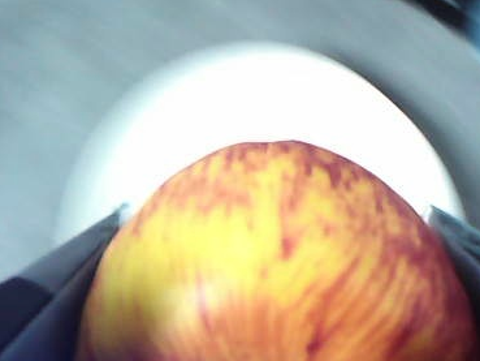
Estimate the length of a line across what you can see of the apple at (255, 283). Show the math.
True size ≈ 5.9 cm
Endpoints: (93, 283), (459, 283)
Size in pixels = 459 − 93 = 366 px
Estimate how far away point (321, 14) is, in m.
0.333
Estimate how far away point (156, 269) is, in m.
0.085
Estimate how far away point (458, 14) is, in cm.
31.0
